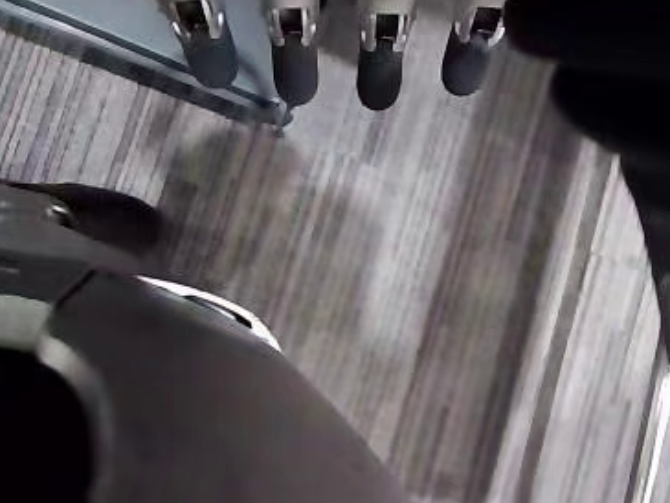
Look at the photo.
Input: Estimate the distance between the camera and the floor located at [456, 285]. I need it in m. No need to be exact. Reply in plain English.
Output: Maybe 0.70m.
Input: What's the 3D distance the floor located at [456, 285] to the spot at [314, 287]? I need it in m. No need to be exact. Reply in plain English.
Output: It comes to 0.18m.
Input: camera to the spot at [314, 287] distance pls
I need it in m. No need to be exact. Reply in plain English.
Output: Approximately 0.64m.
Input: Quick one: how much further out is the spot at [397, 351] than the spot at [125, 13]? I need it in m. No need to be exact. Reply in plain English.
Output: I'd say 0.26m.
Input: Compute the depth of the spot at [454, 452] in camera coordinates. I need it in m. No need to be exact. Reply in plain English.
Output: I'd say 0.72m.
